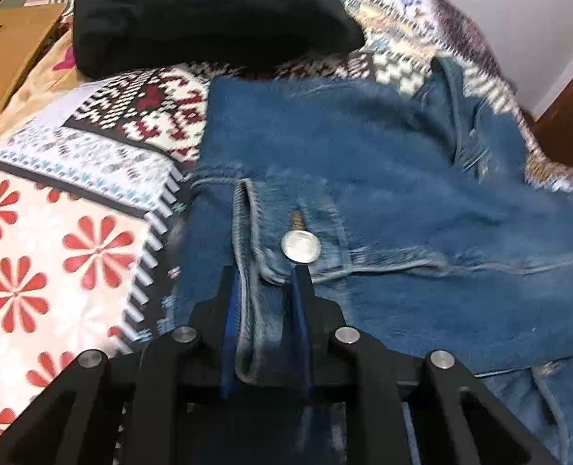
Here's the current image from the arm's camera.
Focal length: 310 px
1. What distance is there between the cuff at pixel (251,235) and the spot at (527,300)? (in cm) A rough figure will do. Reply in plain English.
The distance separating the cuff at pixel (251,235) and the spot at (527,300) is roughly 21 centimeters.
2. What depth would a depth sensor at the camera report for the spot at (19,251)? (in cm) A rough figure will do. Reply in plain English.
In this image, the depth of the spot at (19,251) is roughly 11 centimeters.
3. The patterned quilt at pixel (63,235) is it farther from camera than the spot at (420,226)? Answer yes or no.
no
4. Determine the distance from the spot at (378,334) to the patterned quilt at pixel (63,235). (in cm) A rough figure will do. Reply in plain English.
The direct distance between the spot at (378,334) and the patterned quilt at pixel (63,235) works out to 16 centimeters.
